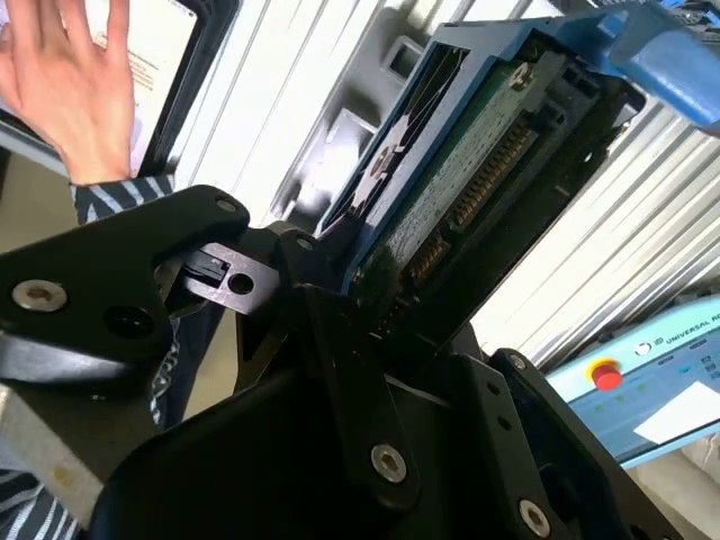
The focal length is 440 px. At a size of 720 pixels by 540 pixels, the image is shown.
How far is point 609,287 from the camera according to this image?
1.637ft

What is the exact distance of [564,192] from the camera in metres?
0.09

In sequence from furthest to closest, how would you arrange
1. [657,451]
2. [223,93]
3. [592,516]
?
[657,451] > [223,93] > [592,516]

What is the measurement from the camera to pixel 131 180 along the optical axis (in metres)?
0.39

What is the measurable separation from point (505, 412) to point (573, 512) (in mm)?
24

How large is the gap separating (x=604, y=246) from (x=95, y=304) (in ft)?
1.66

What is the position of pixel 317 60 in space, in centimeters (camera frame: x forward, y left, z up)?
(38.2, 3.7, 18.5)

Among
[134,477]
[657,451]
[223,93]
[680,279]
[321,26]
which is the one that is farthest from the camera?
[657,451]

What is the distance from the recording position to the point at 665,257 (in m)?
0.48

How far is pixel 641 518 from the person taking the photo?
0.267 feet

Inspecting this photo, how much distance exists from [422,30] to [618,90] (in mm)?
331

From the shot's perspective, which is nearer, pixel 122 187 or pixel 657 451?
pixel 122 187

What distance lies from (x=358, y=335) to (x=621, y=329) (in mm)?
526

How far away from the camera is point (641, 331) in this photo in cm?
48.9

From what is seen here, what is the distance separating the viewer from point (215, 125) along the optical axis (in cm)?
41.1

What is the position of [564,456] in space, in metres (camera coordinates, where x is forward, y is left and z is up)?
(0.095, -0.044, -0.039)

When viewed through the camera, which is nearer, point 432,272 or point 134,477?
point 134,477

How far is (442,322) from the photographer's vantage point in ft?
0.34

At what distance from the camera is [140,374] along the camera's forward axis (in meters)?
0.06

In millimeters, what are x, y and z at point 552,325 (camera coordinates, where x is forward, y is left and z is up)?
(528, -230, -62)

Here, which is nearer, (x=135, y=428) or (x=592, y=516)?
(x=135, y=428)

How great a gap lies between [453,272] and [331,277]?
0.03 meters

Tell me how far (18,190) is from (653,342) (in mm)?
1610
